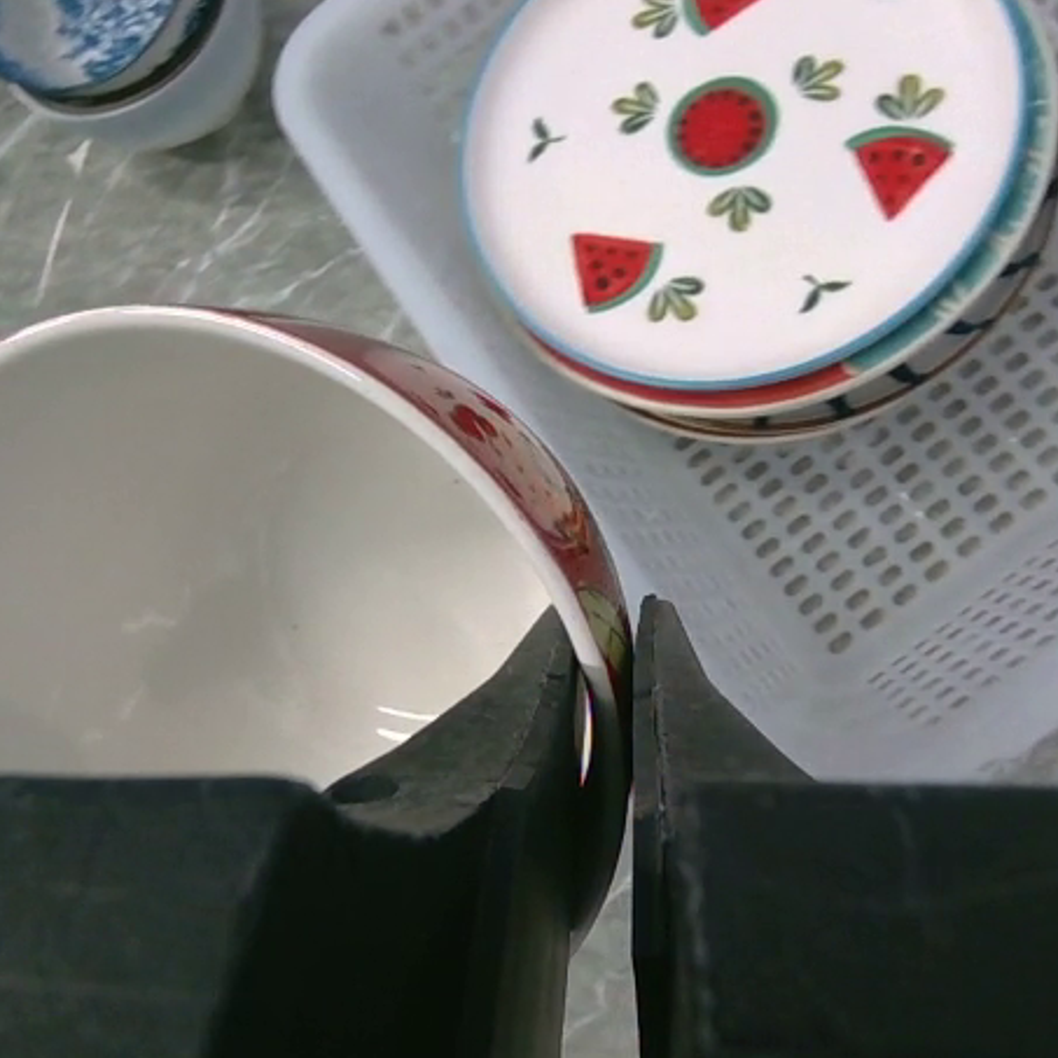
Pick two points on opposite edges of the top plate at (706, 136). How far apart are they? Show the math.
Physical size ≈ 20.1 cm
Opposite edges: (463, 170), (1014, 170)
Apparent size = 1014 - 463 = 551 px
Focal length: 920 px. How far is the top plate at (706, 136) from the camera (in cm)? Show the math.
Distance = focal length · physical size / apparent size = 920 · 20.1 / 551 = 33.6 cm
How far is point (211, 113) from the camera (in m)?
0.42
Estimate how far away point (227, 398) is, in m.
0.15
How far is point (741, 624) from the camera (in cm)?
32.6
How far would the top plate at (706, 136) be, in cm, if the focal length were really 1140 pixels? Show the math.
Distance = focal length · physical size / apparent size = 1140 · 20.1 / 551 = 41.6 cm
